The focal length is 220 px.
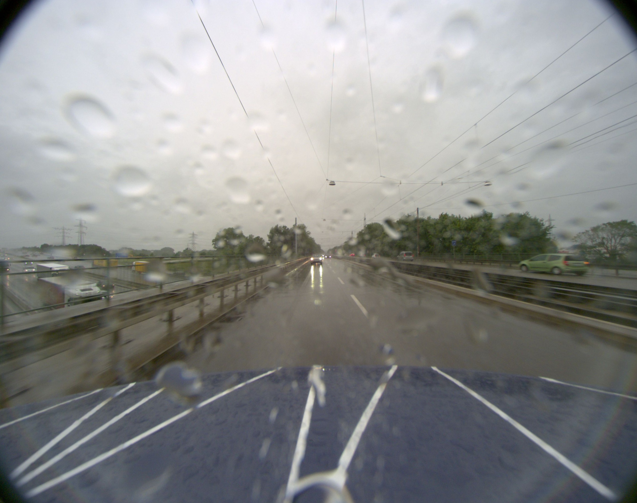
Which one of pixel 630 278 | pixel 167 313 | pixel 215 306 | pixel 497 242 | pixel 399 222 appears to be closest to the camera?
pixel 167 313

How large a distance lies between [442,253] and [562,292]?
42.5m

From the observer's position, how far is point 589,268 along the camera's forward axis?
13.4 metres

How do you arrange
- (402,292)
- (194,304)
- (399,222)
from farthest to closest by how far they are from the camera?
(399,222) → (402,292) → (194,304)

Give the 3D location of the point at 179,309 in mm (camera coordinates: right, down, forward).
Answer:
(-2999, 1192, 4777)

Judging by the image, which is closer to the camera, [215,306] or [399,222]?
[215,306]

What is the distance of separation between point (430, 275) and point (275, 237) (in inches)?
2311

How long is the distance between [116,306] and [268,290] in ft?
16.7

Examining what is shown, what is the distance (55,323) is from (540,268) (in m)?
24.7

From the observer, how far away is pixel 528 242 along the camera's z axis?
49.7 meters

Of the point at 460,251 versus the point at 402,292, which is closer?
the point at 402,292

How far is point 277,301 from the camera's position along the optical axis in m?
7.87

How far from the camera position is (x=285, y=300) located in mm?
7821

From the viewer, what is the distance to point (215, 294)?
21.0 ft

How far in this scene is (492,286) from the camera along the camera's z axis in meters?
9.32

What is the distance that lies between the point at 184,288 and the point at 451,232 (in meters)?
44.1

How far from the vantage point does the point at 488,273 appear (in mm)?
14500

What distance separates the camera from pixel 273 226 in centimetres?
7012

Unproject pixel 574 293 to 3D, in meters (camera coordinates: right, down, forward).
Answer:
(8.78, 1.35, 7.71)

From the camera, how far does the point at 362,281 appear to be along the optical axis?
1263 centimetres

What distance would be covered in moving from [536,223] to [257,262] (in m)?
61.0

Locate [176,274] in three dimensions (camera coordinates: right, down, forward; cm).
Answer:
(-667, 96, 1042)
